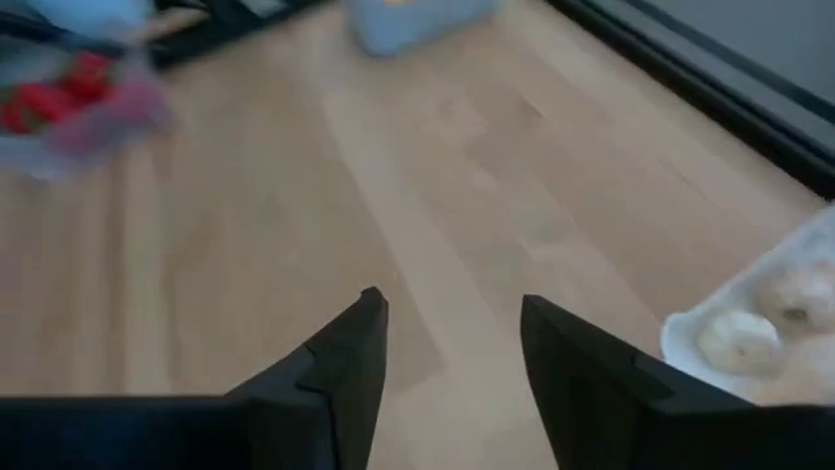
(1) Does the white basket at (770,325) lie left or right of the jaws?
Solution: right
